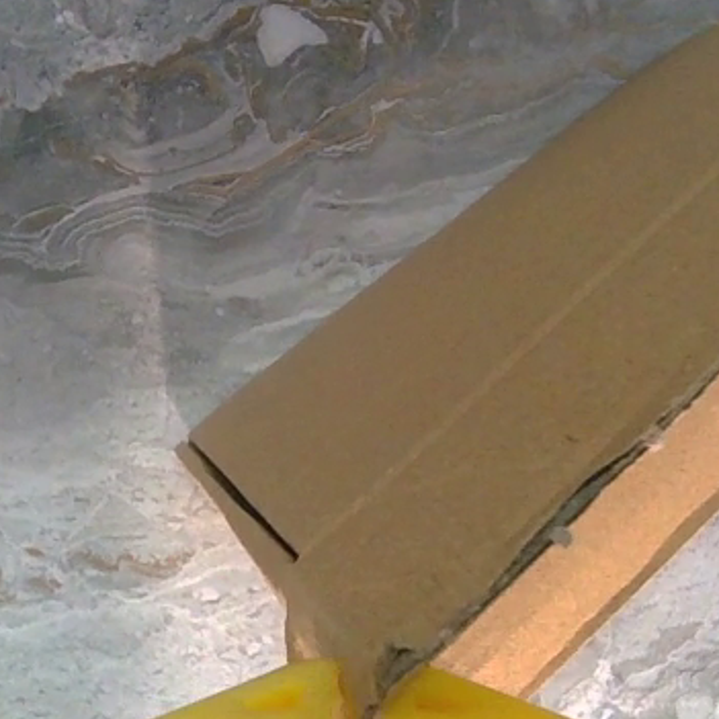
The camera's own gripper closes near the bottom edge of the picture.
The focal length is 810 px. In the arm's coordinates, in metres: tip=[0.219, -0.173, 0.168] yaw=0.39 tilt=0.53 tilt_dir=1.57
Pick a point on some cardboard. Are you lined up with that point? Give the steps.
Cardboard: at (443, 480)
Spot straight below the gripper: (243, 539)
Offset right in the image ≈ 0.015 m
Offset up in the image ≈ 0.025 m
Image right, in the arm's axes = (cos(yaw), sin(yaw)) = (cos(0.39), sin(0.39)) = (0.925, 0.380)
Image up, in the arm's axes = (-sin(yaw), cos(yaw)) = (-0.380, 0.925)
Move = offset right * image right + offset up * image up = 0.015 * (0.925, 0.380) + 0.025 * (-0.380, 0.925) = (0.004, 0.029) m
Goal = tip + move = (0.219, -0.173) + (0.004, 0.029) = (0.223, -0.144) m
Length of the move = sqrt(0.004^2 + 0.029^2) = 0.029 m
Lined up (within 0.02 m)? 0.029 >= 0.02, so no
